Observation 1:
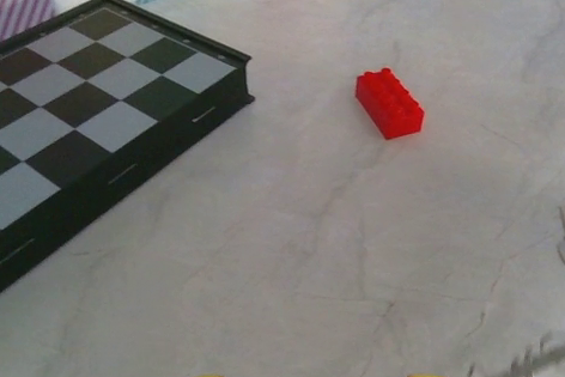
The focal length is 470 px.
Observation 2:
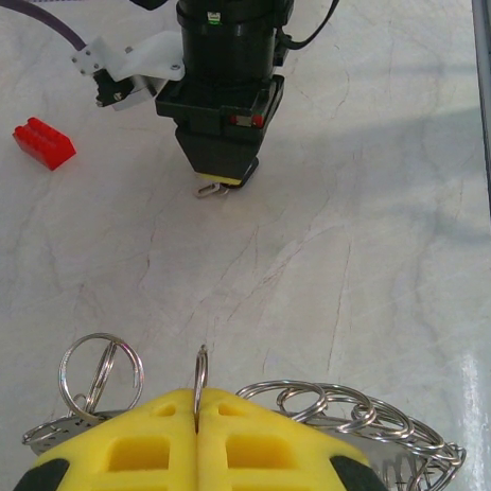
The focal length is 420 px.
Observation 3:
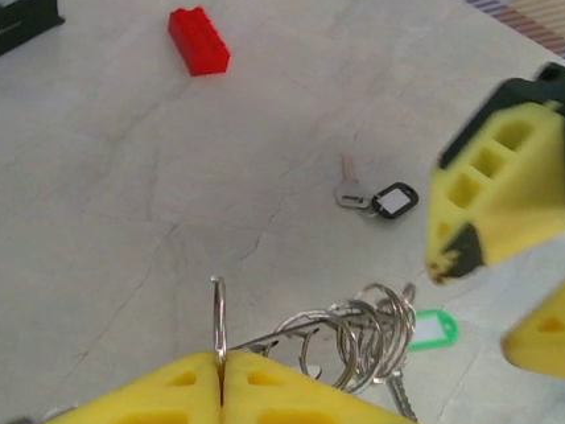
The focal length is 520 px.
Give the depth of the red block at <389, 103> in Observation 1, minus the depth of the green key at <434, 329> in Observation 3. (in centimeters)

5.3

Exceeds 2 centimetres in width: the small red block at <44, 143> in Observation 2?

yes

